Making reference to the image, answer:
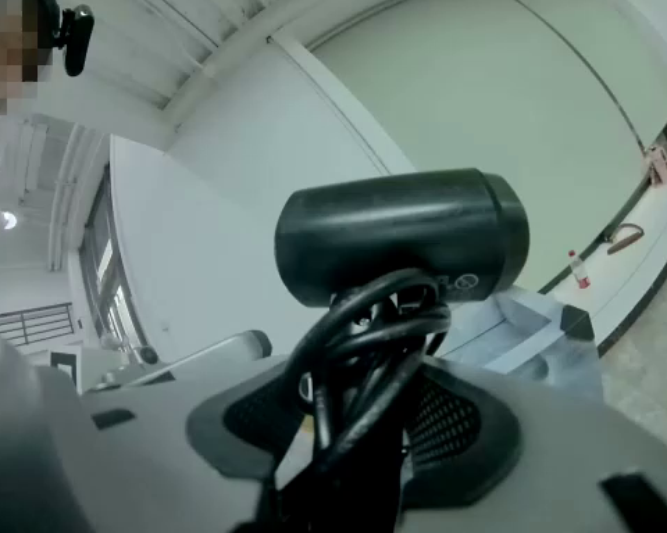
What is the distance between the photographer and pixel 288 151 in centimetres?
93.9

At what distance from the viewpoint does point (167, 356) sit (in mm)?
1375

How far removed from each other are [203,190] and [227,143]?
0.313m

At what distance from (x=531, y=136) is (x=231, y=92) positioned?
1796 millimetres

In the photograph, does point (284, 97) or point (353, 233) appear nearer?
point (353, 233)

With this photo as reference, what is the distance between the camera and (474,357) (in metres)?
0.529

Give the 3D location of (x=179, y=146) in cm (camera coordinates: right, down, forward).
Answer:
(-111.1, -82.9, 118.7)

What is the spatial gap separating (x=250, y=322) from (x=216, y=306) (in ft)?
0.858

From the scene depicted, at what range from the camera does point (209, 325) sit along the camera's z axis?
1176 millimetres

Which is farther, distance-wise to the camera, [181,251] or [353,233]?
[181,251]

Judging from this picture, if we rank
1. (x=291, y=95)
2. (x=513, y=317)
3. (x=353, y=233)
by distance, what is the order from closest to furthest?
(x=353, y=233) < (x=513, y=317) < (x=291, y=95)

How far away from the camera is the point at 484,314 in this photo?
0.585 meters

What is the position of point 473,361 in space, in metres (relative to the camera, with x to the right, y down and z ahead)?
(0.407, 0.290, 0.518)

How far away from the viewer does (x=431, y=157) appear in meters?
0.877

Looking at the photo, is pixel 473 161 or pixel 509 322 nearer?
pixel 509 322

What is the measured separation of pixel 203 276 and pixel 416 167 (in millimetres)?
1319

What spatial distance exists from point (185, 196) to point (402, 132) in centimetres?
135.5

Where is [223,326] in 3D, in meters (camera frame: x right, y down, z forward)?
(-0.641, 0.353, 1.139)

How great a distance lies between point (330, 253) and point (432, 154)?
41.83 inches

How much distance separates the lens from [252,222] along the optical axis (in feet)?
3.354

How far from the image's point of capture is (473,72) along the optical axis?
74.2 cm

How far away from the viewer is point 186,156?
1163mm

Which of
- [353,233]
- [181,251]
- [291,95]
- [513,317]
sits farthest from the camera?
[181,251]
